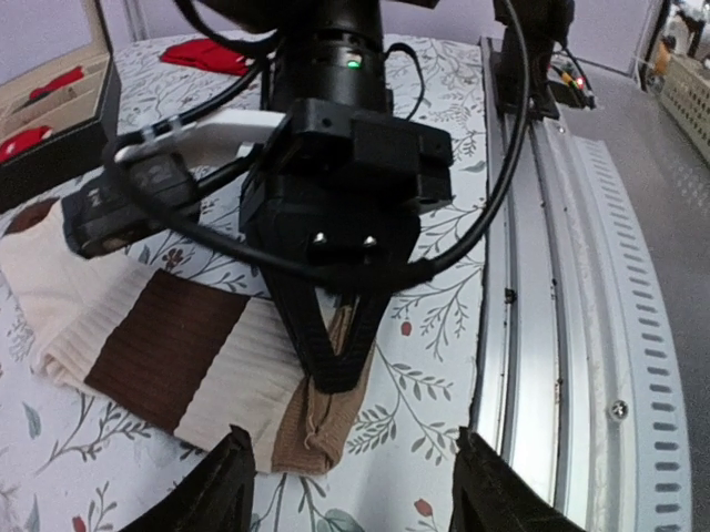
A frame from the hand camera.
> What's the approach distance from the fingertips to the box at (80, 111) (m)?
roughly 0.269 m
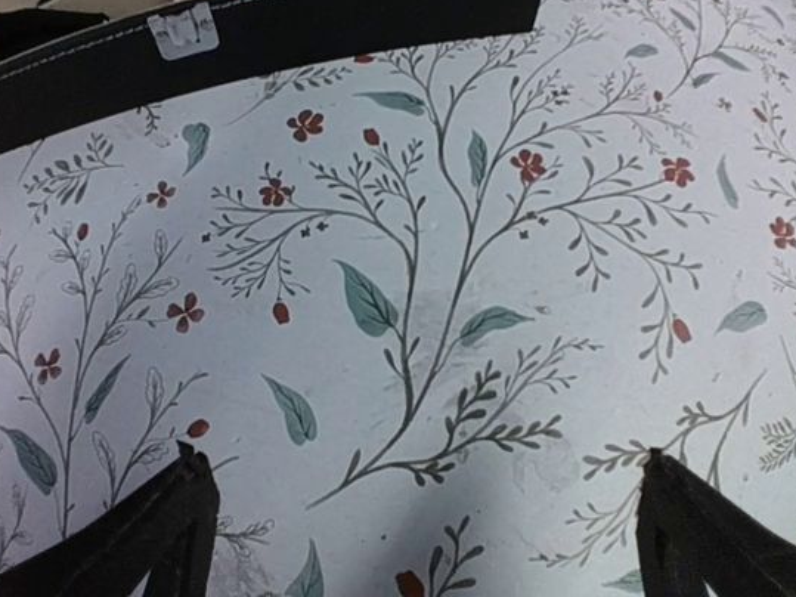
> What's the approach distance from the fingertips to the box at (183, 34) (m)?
roughly 0.136 m
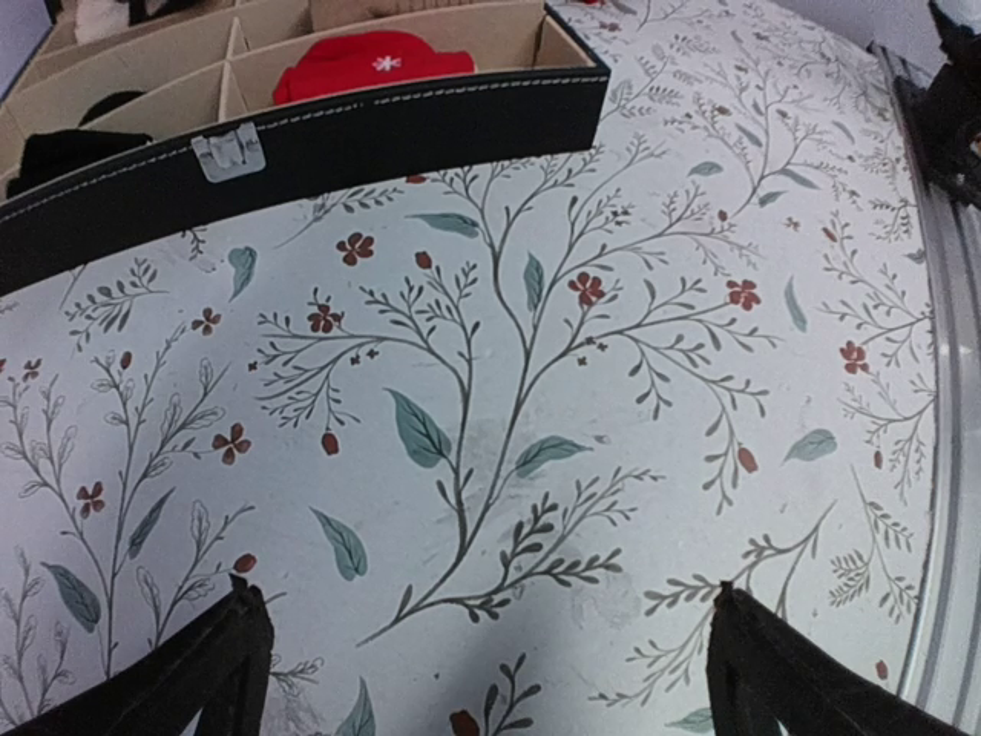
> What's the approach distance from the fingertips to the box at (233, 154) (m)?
roughly 0.136 m
